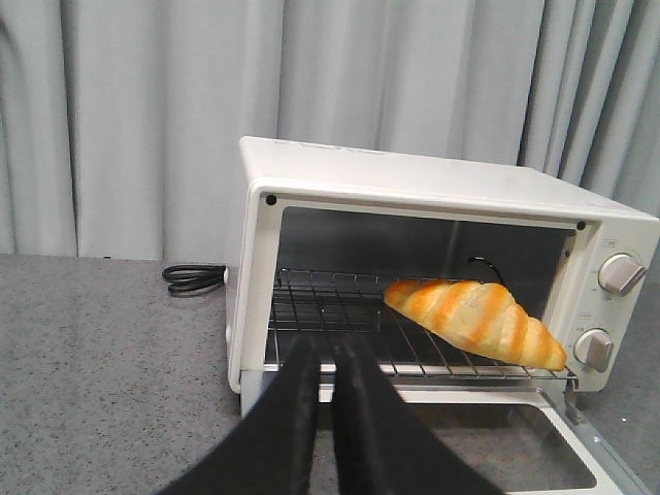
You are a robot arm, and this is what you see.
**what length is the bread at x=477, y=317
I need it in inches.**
~5.7 in.

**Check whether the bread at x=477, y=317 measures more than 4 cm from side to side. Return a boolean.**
True

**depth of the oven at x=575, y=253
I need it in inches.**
~17.5 in.

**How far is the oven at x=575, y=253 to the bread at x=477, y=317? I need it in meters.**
~0.110 m.

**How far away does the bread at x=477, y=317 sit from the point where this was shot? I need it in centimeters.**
~41.7 cm.

